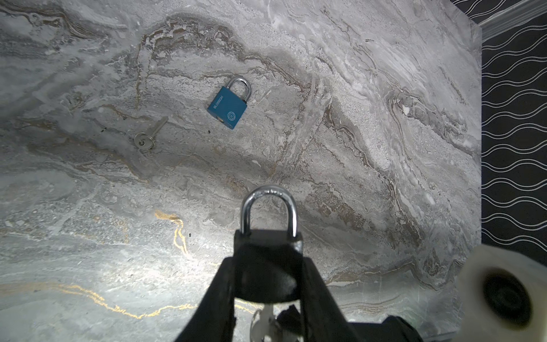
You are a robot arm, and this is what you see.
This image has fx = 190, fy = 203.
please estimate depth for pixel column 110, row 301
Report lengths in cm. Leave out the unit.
19.0
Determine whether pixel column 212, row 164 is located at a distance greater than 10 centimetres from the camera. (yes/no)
yes
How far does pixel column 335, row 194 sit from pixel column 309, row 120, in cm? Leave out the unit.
11.6
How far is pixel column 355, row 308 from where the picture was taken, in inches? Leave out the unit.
11.9
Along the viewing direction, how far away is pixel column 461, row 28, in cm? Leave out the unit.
48.9
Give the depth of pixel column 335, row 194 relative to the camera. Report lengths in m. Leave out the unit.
0.303
